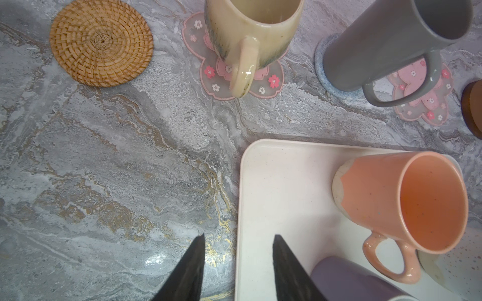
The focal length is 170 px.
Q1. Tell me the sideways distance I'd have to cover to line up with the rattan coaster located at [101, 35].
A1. 16 centimetres to the left

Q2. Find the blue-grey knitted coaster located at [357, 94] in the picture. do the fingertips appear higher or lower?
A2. lower

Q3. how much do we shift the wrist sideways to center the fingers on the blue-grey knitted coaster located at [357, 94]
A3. 20 centimetres to the right

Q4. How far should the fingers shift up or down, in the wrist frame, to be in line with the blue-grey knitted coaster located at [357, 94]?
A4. 4 centimetres up

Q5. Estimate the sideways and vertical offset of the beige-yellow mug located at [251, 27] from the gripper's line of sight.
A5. 1 centimetre to the right; 11 centimetres up

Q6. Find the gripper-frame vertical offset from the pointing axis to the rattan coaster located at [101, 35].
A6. 11 centimetres up

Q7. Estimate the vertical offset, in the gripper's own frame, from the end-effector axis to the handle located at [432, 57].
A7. 9 centimetres up

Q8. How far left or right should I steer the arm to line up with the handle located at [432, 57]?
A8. 19 centimetres to the right

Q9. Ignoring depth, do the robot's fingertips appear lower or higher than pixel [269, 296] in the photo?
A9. higher

